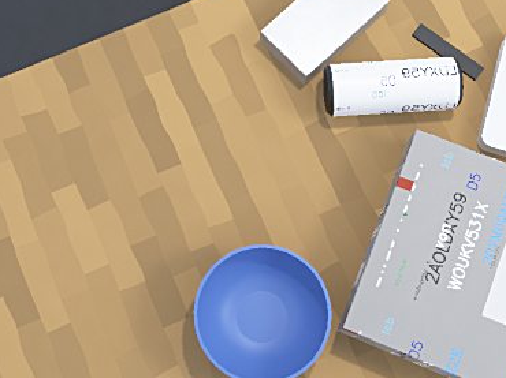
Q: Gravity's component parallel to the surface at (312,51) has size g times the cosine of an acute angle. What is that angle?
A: 90°
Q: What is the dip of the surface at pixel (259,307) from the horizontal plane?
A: 0°
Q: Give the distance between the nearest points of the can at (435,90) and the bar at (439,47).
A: 0.013 m
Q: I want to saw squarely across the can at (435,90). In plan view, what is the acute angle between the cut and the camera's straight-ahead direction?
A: 4°
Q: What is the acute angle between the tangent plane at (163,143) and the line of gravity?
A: 90°
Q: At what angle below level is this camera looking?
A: 78°
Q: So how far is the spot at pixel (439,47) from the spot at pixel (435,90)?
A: 0.080 m
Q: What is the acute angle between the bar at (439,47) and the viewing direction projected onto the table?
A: 55°
